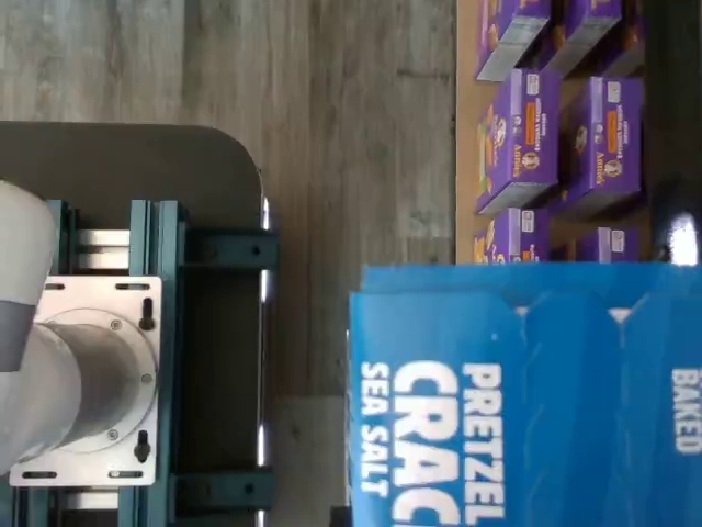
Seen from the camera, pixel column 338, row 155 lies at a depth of 41.3 inches.
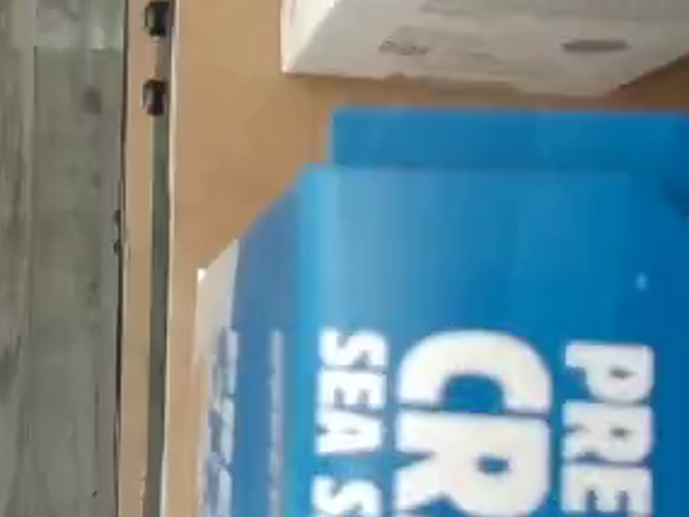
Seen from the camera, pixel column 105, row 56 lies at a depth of 40.5 inches.
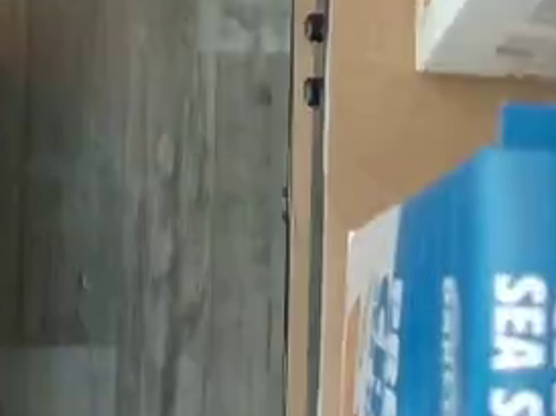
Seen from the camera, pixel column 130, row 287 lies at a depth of 40.9 inches.
